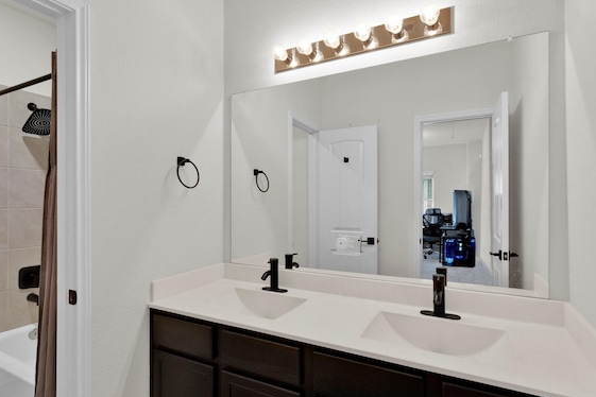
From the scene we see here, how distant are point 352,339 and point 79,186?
1.21 meters

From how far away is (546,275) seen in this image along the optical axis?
1.27 metres

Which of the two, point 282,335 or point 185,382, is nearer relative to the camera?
point 282,335

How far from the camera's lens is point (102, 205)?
1365 millimetres

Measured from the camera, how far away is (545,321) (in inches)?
49.2

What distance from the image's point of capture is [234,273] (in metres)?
1.99

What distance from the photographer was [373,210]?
170 centimetres

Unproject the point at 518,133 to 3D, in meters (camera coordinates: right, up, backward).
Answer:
(0.94, 0.28, -1.40)

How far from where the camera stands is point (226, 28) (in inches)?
81.0

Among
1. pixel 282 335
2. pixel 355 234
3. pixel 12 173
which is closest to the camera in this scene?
pixel 282 335

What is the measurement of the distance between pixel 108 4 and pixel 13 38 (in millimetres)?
1620

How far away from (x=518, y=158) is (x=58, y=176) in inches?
75.9

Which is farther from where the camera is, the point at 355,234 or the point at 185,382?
the point at 355,234

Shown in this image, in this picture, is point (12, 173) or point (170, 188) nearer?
point (170, 188)

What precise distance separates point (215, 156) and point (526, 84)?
1596 mm

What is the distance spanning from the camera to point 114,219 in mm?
1410

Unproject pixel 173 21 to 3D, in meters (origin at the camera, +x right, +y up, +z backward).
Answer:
(-0.65, 0.93, -1.73)

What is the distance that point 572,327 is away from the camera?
1139mm

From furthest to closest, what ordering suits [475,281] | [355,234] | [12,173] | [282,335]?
1. [12,173]
2. [355,234]
3. [475,281]
4. [282,335]

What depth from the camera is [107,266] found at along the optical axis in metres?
1.38

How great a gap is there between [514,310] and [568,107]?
0.81m

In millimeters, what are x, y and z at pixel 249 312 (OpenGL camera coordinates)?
(-262, -613, -1717)

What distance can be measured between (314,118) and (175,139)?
2.49 ft
